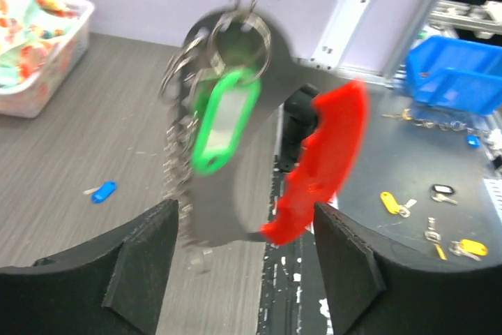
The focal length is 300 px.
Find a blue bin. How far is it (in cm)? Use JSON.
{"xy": [466, 75], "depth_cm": 70.2}
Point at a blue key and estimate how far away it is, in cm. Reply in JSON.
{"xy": [104, 191], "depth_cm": 53.3}
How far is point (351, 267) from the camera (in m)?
0.095
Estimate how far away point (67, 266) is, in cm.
6.5
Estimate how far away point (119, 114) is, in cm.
65.5
